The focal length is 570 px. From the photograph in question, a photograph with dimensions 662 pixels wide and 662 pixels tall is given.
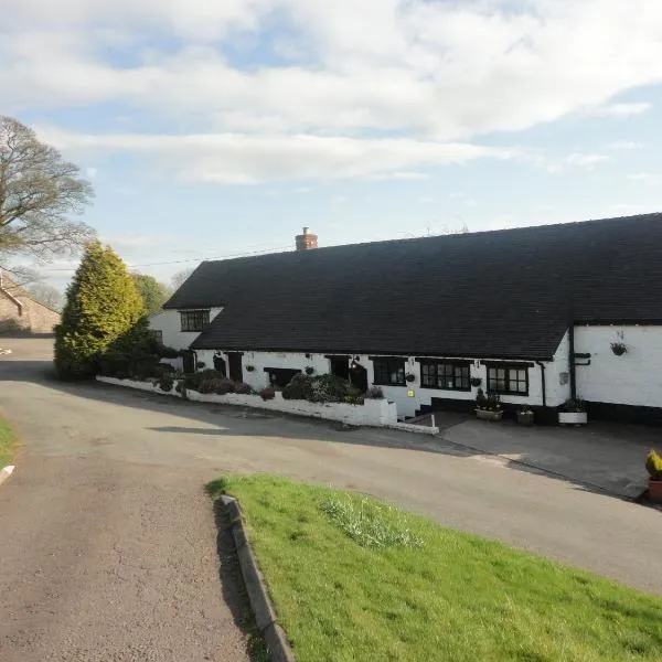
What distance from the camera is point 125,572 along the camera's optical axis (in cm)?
749

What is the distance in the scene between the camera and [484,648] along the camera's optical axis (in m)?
5.61

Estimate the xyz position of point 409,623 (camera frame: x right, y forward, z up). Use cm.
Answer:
(82, 592, -303)

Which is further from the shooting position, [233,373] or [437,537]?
[233,373]

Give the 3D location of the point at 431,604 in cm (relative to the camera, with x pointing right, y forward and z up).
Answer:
(113, 641, -305)

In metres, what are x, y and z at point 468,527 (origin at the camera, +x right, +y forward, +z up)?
(2.52, 10.50, -3.61)

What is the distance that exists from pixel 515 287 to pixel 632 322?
469cm

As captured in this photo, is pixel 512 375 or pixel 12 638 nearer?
pixel 12 638

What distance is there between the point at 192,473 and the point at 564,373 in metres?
13.3

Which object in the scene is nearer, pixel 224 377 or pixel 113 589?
pixel 113 589

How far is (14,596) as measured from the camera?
698 centimetres

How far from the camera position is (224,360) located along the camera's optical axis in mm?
28984

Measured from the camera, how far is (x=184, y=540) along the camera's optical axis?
28.4 feet

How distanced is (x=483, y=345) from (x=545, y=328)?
218cm

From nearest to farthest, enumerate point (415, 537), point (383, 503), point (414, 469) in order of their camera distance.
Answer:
point (415, 537) → point (383, 503) → point (414, 469)

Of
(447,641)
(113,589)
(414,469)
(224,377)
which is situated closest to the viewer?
(447,641)

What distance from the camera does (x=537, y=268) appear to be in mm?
22844

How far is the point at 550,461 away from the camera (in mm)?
15664

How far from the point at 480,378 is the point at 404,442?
174 inches

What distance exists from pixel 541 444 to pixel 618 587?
32.4 feet

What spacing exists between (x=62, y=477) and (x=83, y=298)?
2004cm

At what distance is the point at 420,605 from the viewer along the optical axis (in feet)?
20.9

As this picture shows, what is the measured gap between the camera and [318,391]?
73.6 feet
